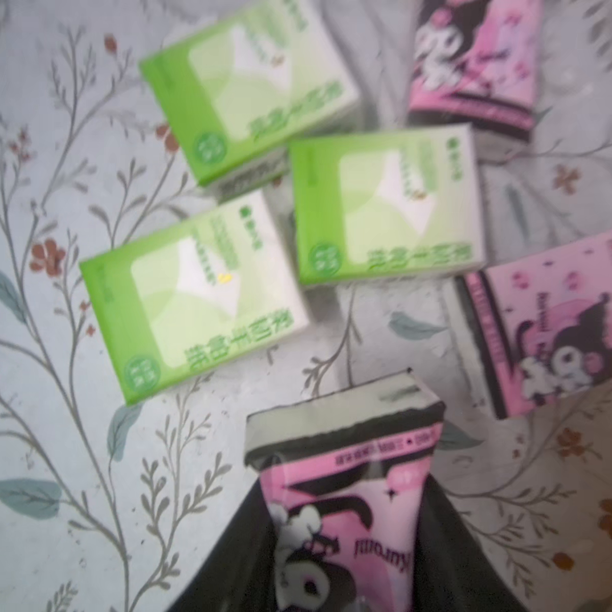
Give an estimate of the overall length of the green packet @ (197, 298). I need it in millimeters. 72
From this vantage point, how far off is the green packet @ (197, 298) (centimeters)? 12
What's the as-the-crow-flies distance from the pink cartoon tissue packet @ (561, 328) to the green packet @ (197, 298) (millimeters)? 136
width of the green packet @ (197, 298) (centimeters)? 5
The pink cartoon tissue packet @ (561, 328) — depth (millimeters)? 130
